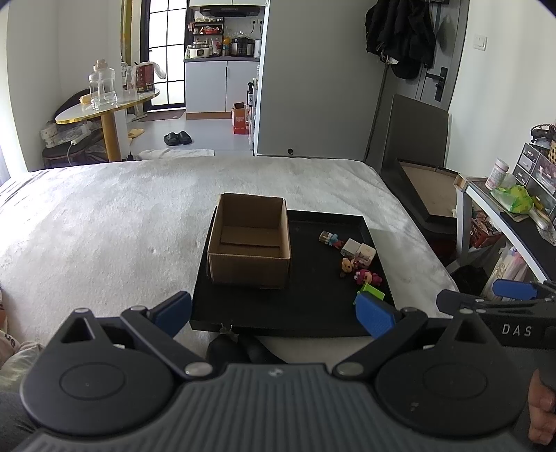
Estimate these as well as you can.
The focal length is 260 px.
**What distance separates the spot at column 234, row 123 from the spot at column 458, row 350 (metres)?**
Approximately 2.636 m

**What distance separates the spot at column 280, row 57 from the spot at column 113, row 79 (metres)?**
Approximately 1.155 m

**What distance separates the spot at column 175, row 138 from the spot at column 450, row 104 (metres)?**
Approximately 2.197 m

